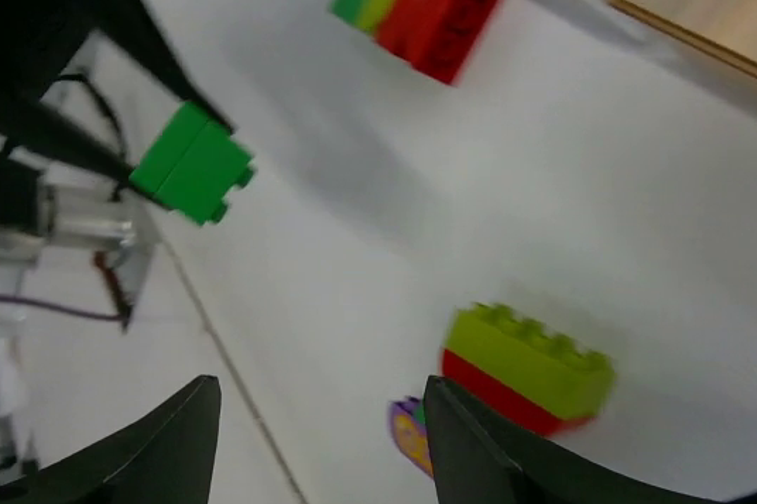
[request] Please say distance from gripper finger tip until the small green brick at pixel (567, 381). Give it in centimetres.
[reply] 11.1
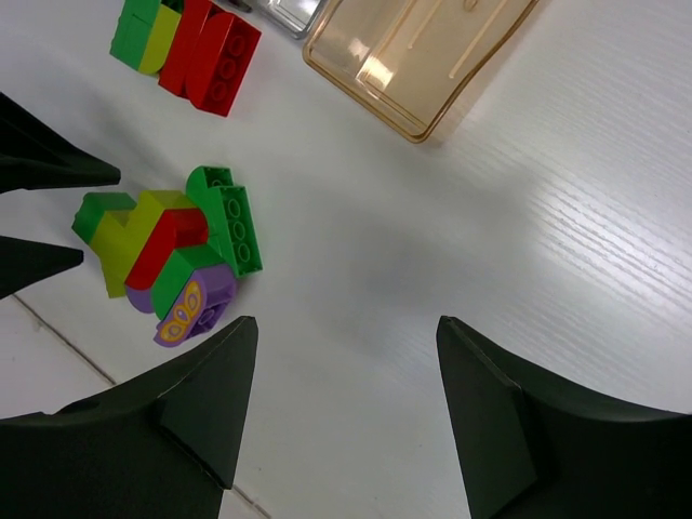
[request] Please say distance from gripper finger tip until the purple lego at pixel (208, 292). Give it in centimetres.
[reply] 14.2
